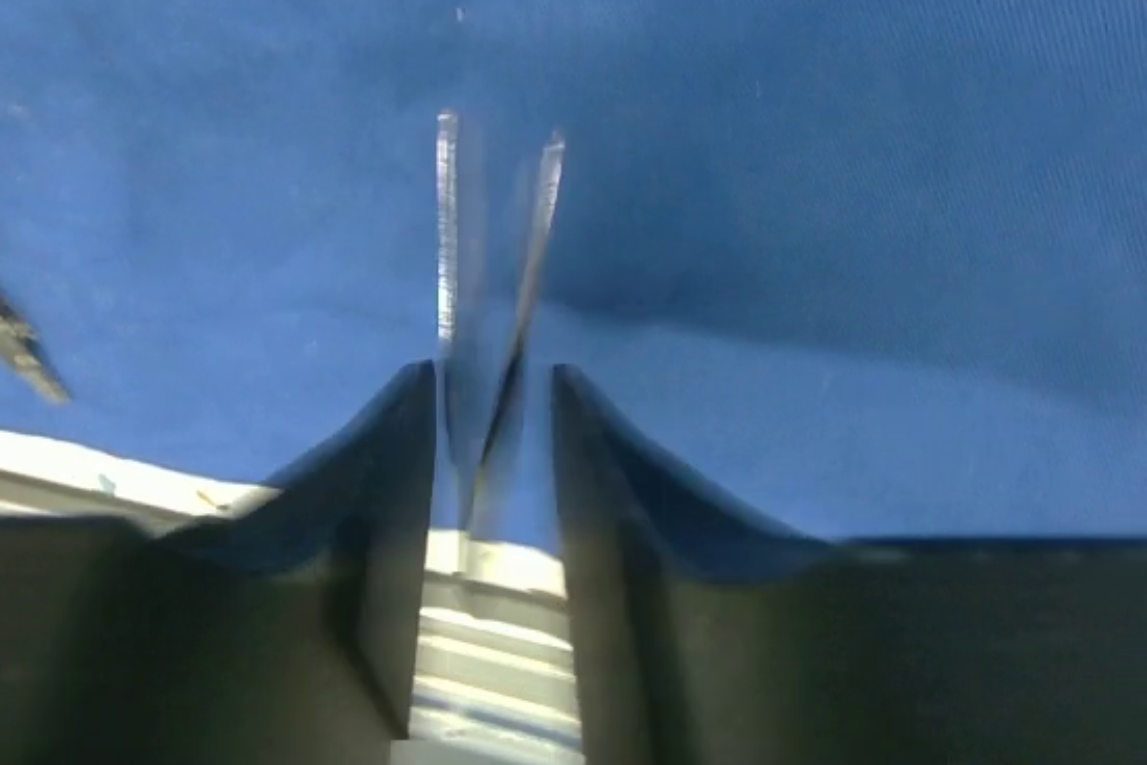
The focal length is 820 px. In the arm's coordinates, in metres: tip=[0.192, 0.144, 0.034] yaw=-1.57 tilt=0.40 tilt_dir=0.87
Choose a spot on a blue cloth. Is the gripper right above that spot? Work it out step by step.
Blue cloth: pixel (156, 23)
Going straight down, the gripper lands at: (524, 314)
Gap right in the image ≈ -0.069 m
Gap up in the image ≈ 0.054 m
Image right, in the arm's axes = (cos(yaw), sin(yaw)) = (cos(-1.57), sin(-1.57)) = (0.001, -1.000)
Image up, in the arm's axes = (-sin(yaw), cos(yaw)) = (1.000, 0.001)
Move = gap right × image right + gap up × image up = -0.069 × (0.001, -1.000) + 0.054 × (1.000, 0.001) = (0.054, 0.069) m
Target = tip + move = (0.192, 0.144) + (0.054, 0.069) = (0.246, 0.213) m
Length of the move = √(0.054² + 0.069²) = 0.088 m
Lined up (within 0.02 m)? 0.088 ≥ 0.02, so no
